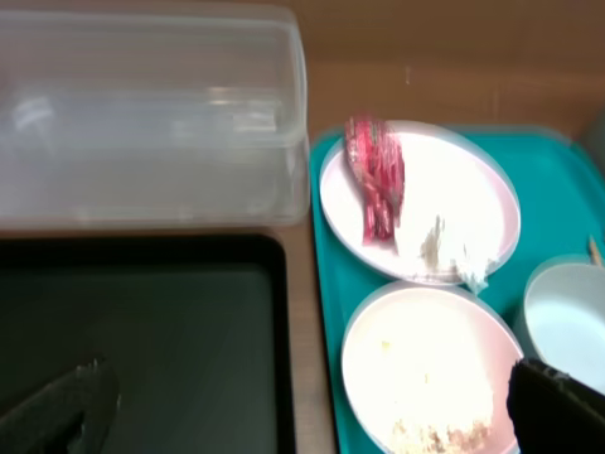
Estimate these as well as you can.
<question>So is the spot at (309, 188) further from the camera than 30 cm, would you say?
[A] No
[B] Yes</question>
<answer>B</answer>
<question>Find the depth of the spot at (504, 183).
[A] 39 cm
[B] 79 cm
[C] 160 cm
[D] 19 cm</question>
<answer>A</answer>
<question>Please report the distance between the lens and the spot at (356, 385).
[A] 27 cm
[B] 41 cm</question>
<answer>A</answer>
<question>What distance is there between the spot at (130, 285) and the spot at (309, 188)?
[A] 18 cm
[B] 38 cm</question>
<answer>A</answer>
<question>If I drew a straight line from the spot at (504, 183) to the spot at (356, 385), how long would it be?
[A] 50 cm
[B] 13 cm
[C] 25 cm</question>
<answer>C</answer>
<question>Give me the depth of the spot at (6, 58).
[A] 6 cm
[B] 42 cm
[C] 12 cm
[D] 22 cm</question>
<answer>B</answer>
<question>How far into the scene is the spot at (330, 202), counting from the camera?
[A] 38 cm
[B] 376 cm
[C] 81 cm
[D] 175 cm</question>
<answer>A</answer>
